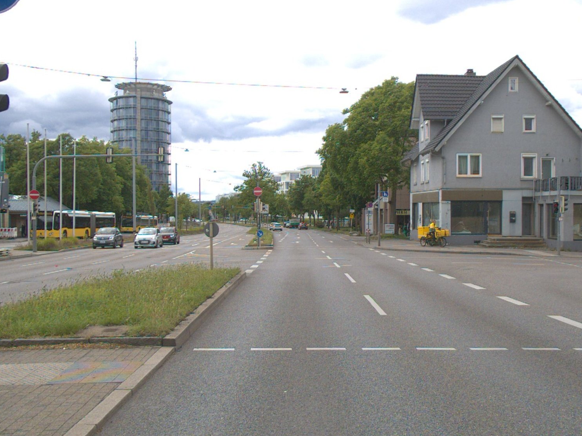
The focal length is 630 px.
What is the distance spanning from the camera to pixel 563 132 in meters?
41.4

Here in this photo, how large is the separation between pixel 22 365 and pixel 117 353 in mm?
1013

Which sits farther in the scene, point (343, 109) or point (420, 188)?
point (343, 109)

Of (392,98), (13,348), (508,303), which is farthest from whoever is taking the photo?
(392,98)

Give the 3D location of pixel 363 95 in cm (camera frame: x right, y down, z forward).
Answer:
(729, -1170, 6276)

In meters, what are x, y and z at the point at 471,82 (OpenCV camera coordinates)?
(13.41, -9.59, 46.24)

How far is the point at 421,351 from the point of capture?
25.4 feet

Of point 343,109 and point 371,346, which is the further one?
point 343,109

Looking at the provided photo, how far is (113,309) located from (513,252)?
28.6 meters

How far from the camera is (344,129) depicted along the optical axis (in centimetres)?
6032

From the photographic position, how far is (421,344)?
27.3 feet

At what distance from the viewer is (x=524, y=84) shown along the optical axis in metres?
41.4

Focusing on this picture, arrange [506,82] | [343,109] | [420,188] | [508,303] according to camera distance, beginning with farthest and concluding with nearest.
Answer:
[343,109], [420,188], [506,82], [508,303]

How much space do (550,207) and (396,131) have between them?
65.9 ft

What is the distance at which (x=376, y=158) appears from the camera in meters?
56.4

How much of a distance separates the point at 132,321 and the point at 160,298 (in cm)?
171

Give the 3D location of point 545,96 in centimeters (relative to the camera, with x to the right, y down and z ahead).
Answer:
(1684, -769, 4089)

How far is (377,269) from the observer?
21433mm

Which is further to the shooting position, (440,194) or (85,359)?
(440,194)

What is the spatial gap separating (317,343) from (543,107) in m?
37.8

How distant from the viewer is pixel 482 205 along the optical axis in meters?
41.5

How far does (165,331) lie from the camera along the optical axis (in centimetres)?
809

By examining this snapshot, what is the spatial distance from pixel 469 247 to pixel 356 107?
87.9 feet
